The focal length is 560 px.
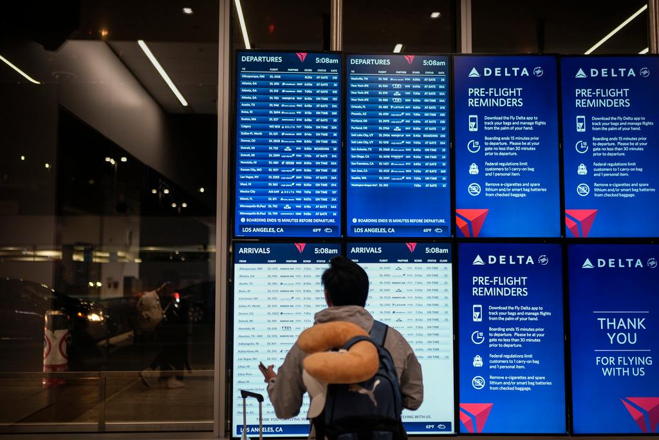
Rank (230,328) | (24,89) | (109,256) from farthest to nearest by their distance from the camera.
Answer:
(109,256)
(24,89)
(230,328)

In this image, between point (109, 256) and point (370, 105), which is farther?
point (109, 256)

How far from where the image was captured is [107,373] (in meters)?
6.79

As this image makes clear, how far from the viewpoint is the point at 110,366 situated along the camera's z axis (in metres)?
7.05

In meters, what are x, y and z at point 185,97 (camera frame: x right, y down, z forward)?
(-1.58, -1.34, 6.15)

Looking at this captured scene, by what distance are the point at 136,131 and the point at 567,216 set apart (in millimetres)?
4780

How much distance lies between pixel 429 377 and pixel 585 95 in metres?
2.68

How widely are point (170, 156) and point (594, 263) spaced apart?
15.3 feet

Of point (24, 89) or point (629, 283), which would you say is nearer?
point (629, 283)

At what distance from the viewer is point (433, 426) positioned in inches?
175

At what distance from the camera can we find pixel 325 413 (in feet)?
8.21

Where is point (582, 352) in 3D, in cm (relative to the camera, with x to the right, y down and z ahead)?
(203, 106, 450)

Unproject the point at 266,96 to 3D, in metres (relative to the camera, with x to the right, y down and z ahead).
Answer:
(-0.52, -1.02, 4.63)

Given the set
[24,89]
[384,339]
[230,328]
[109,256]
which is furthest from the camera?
[109,256]

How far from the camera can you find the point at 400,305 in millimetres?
4527

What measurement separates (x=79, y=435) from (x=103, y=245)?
2703 millimetres

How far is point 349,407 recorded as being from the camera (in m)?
2.46

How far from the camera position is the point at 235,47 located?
5082 millimetres

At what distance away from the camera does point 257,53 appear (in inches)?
183

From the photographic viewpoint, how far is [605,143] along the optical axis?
4680 millimetres

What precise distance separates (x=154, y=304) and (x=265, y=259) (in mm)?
3186

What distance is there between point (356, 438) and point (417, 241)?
92.2 inches

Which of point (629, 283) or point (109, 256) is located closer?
point (629, 283)
